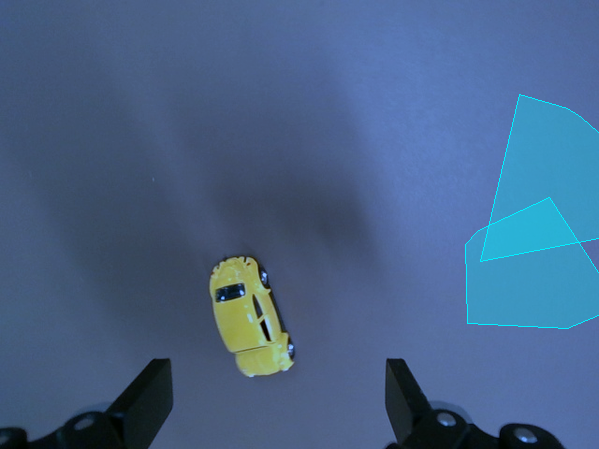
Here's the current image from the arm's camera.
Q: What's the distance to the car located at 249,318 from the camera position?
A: 27.7 cm.
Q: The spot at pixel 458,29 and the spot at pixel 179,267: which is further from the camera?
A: The spot at pixel 179,267.
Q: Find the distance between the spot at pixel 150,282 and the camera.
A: 32.3 cm.
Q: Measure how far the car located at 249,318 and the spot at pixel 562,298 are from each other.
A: 23.6 cm.
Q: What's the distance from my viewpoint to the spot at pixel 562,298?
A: 27.0 cm.
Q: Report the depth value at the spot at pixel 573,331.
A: 27.4 cm.
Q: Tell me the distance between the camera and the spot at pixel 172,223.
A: 30.4 cm.
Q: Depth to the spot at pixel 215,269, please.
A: 30.0 cm.
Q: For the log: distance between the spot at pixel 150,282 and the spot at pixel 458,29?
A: 31.1 cm.
